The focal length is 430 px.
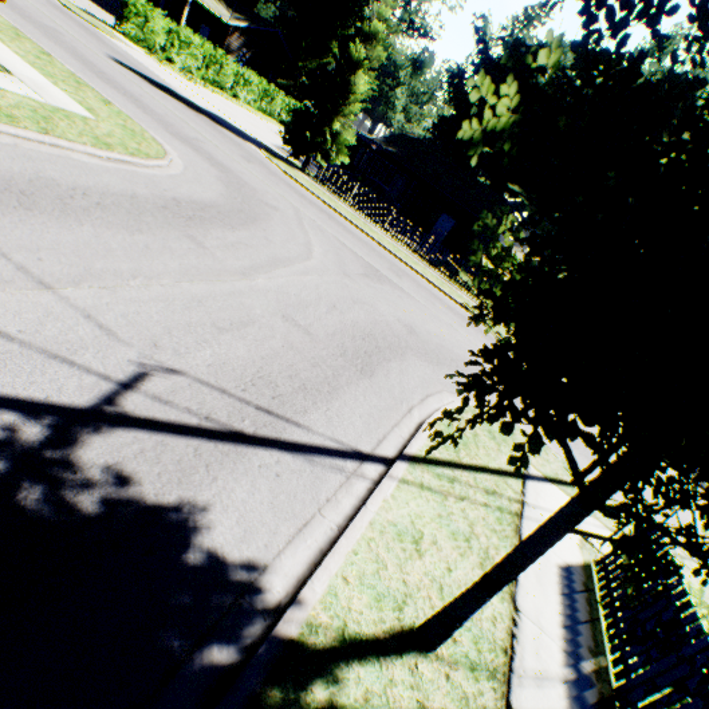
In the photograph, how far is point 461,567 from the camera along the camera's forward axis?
490 cm

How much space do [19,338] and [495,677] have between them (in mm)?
5677

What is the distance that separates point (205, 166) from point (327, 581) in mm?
13406

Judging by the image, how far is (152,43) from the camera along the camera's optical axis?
2903 centimetres

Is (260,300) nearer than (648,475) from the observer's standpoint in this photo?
No

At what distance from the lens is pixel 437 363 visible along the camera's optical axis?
10821mm

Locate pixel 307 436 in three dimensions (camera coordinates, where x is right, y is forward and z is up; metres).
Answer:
(-0.61, 5.55, -1.08)

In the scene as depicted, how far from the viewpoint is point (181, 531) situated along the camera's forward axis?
3541 mm

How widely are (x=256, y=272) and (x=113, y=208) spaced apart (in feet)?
8.88

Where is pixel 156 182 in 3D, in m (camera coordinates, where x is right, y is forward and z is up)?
(-4.51, 10.12, 3.88)

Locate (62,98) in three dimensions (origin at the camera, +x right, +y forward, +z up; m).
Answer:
(-7.09, 10.96, 6.18)

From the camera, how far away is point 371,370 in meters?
8.35

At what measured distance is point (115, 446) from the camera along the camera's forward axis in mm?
3864

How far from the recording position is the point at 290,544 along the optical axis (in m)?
4.02

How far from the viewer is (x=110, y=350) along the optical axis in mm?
4842

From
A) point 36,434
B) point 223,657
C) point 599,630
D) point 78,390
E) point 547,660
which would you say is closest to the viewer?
point 223,657

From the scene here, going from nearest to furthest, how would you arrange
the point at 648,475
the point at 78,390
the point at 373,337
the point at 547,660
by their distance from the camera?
the point at 648,475 < the point at 78,390 < the point at 547,660 < the point at 373,337

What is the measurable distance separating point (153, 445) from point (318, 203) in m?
17.7

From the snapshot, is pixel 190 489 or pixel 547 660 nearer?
pixel 190 489

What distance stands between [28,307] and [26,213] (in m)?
2.31

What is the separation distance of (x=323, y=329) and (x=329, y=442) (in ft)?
11.3

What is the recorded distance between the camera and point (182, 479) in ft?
13.0

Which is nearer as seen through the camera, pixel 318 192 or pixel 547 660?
pixel 547 660
